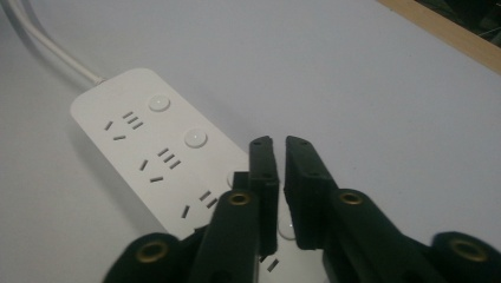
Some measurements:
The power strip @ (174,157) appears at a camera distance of 6.5 inches.
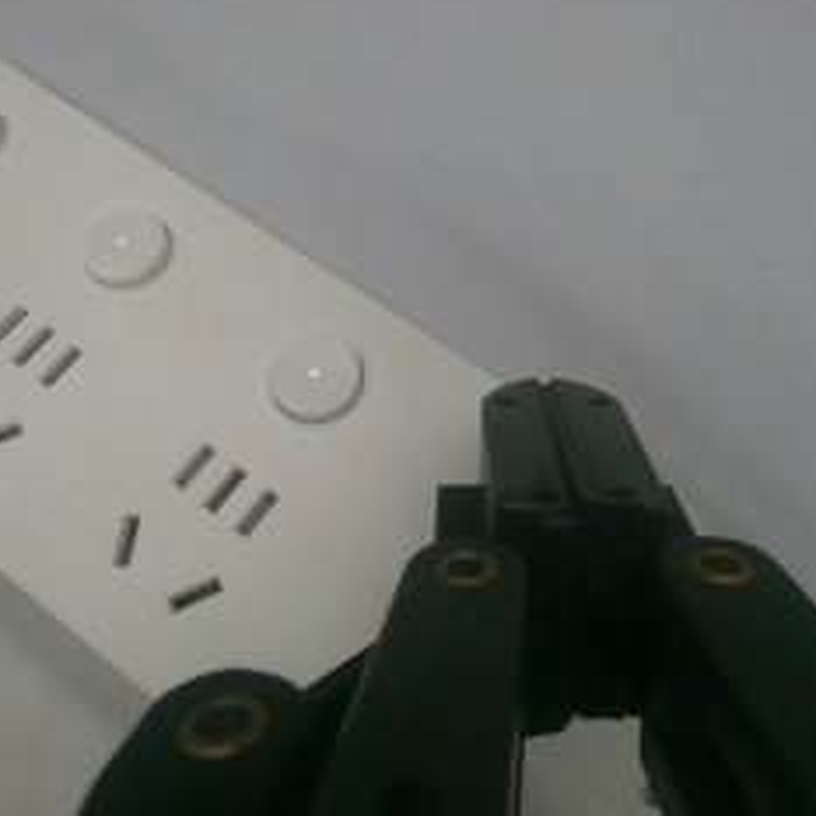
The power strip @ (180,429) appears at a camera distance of 4.7 inches.
